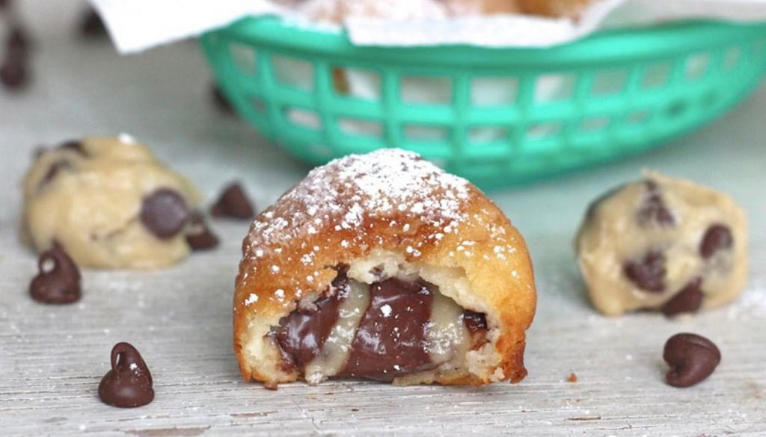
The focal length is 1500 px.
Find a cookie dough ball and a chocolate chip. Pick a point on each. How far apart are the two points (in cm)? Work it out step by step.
Cookie dough ball: at (383, 280), depth: about 23.7 cm
Chocolate chip: at (126, 379), depth: about 23.2 cm
Offset across the image: about 4.2 cm
Depth offset = 23.7 - 23.2 = 0.5 cm
Total distance = sqrt(offset across the image^2 + depth offset^2) = sqrt(4.2^2 + 0.5^2) = 4.2 cm
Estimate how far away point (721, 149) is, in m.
0.355
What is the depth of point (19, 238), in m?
0.295
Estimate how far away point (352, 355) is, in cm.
23.7
